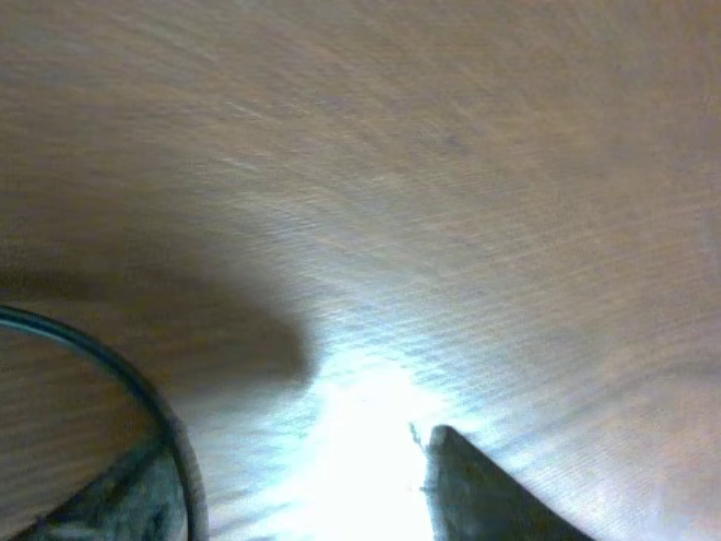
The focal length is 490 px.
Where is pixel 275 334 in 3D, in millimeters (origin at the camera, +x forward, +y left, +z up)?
(105, 19, -14)

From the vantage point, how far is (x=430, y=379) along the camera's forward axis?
0.426 feet

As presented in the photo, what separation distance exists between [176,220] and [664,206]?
162 millimetres

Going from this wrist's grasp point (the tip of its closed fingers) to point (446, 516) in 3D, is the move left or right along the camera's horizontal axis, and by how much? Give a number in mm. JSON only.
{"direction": "right", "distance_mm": 25}

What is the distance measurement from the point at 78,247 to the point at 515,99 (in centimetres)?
11.3

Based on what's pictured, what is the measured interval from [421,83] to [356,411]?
8.0 centimetres

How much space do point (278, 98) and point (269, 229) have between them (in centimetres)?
2.7

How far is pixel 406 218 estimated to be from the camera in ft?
0.393

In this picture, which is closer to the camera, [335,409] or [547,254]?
[335,409]

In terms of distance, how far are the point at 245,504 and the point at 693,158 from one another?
183mm

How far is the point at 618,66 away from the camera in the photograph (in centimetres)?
15.4

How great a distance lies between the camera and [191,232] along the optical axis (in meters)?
0.093

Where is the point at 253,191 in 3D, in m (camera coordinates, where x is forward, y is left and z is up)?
(0.099, 0.022, 0.016)

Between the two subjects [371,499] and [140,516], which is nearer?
[140,516]

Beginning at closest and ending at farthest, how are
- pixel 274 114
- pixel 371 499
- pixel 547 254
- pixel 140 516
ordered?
pixel 140 516 < pixel 274 114 < pixel 371 499 < pixel 547 254

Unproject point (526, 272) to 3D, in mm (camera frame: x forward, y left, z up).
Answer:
(144, -47, -1)

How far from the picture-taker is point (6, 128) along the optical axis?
0.247 feet

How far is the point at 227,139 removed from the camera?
0.095m

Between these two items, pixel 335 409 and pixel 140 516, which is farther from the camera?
pixel 335 409

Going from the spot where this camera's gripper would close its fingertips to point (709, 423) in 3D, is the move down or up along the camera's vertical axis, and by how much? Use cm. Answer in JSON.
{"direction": "down", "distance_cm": 2.7}

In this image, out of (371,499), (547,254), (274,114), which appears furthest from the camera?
(547,254)

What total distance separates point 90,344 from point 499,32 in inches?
4.78

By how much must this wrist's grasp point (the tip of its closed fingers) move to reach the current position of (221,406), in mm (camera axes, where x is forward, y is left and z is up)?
(7, 20, 6)

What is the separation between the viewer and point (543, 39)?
0.137 metres

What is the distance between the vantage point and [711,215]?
0.190 meters

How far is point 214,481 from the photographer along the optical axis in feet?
0.335

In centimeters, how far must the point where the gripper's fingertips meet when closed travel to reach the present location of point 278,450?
1.8
